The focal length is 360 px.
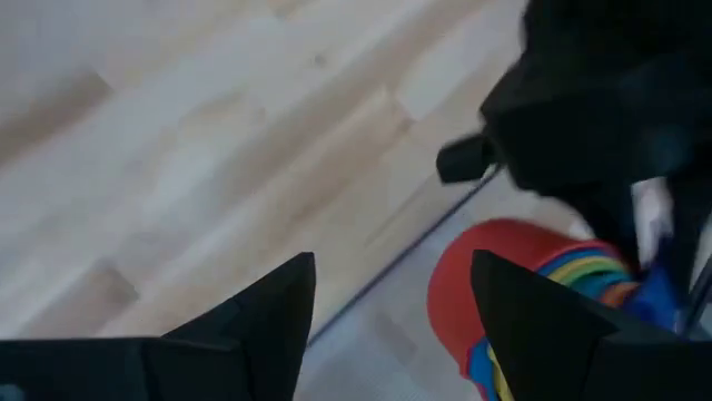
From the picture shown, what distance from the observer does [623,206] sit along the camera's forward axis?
15.9 cm

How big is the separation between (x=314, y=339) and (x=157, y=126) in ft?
0.679

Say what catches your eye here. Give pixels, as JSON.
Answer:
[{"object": "red cup", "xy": [452, 283]}]

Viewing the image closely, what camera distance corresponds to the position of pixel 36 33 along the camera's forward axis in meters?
0.278

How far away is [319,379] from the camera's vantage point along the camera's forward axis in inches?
10.57

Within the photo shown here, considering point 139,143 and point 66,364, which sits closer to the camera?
point 66,364

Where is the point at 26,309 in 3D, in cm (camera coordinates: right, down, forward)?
(-22.2, 7.0, 23.8)

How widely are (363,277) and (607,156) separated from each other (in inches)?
8.53

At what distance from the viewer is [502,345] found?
0.288ft

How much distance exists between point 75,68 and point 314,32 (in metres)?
0.196

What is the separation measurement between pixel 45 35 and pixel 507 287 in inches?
14.73

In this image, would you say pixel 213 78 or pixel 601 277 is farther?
pixel 213 78

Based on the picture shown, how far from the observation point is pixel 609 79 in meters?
0.088

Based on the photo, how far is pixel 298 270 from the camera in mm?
90

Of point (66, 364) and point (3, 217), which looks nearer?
point (66, 364)

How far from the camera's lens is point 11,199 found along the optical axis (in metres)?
0.250

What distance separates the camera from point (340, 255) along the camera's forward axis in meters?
0.293

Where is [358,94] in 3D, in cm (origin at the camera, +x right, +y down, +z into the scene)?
(-0.1, -10.1, 33.0)
